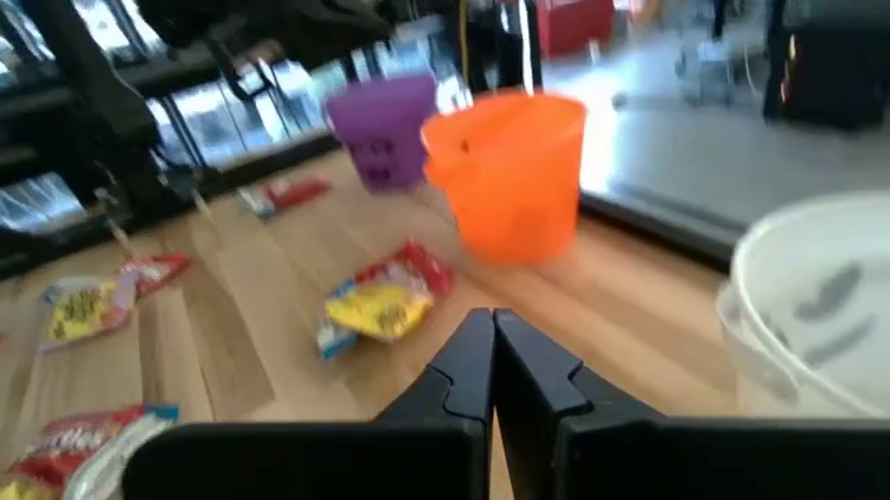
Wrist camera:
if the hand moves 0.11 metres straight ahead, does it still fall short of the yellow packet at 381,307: Yes.
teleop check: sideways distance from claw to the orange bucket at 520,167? Right by 0.038 metres.
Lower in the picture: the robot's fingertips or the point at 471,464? The point at 471,464.
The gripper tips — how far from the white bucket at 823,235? 0.202 metres.
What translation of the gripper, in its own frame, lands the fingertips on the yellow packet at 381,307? Left by 0.068 metres, down by 0.111 metres, forward by 0.221 metres.
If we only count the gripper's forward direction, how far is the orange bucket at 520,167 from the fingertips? 0.242 metres.
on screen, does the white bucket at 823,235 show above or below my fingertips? Above.
